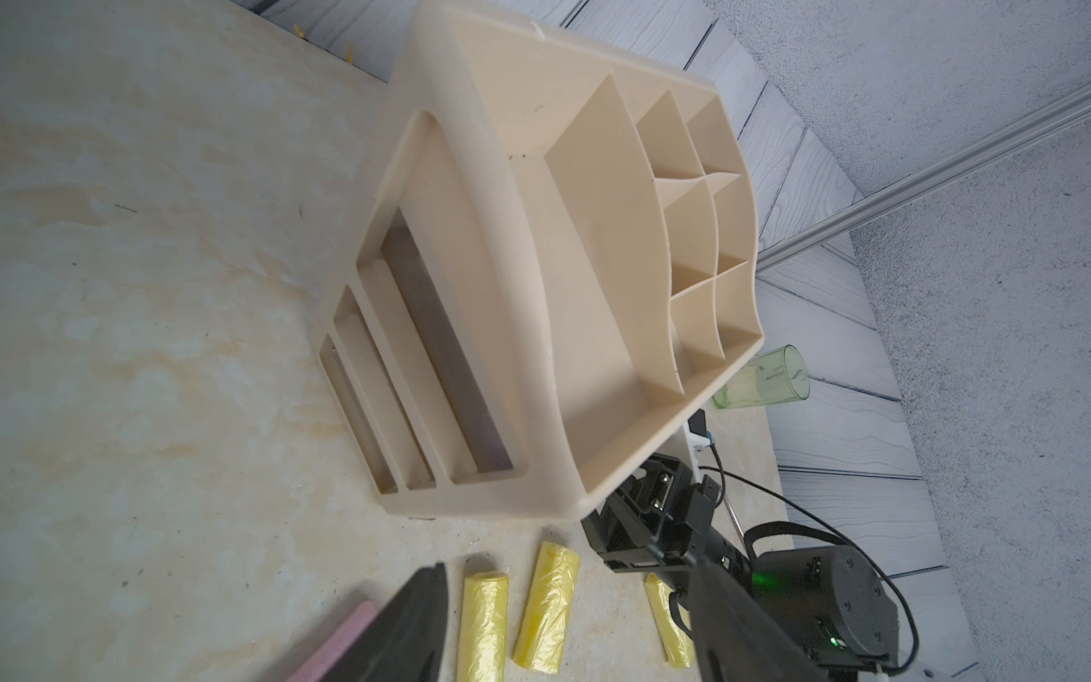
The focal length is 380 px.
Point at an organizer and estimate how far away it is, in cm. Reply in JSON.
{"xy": [540, 314], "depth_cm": 11.6}
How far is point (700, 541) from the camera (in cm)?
25.0
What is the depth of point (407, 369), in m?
0.193
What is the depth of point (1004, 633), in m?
0.568
